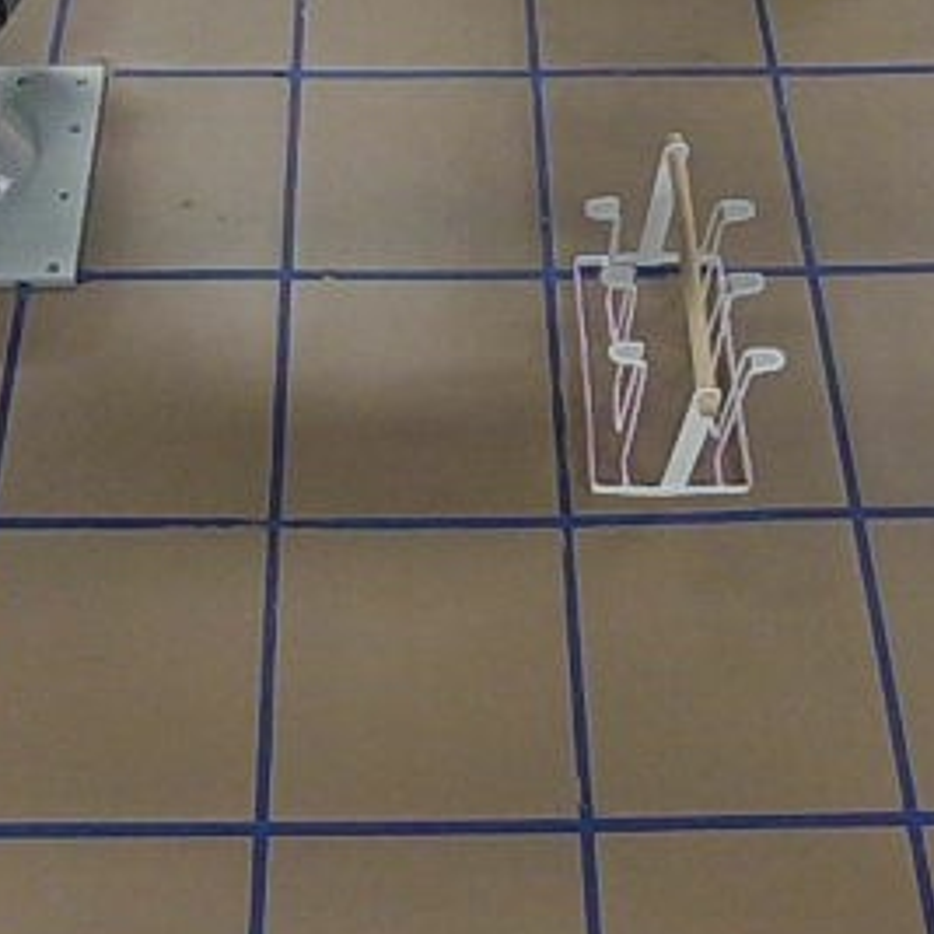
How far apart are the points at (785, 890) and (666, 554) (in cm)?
25.9
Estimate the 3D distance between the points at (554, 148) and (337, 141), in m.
0.210
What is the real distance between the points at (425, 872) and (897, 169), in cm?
76.8
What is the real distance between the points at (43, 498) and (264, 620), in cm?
21.7
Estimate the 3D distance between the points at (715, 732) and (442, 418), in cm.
33.5
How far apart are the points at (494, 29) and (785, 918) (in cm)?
85.5
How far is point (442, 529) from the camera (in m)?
1.057
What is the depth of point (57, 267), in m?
1.177
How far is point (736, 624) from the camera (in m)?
1.016
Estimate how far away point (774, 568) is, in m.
1.037
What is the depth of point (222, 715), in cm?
98.5
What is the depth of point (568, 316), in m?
1.150
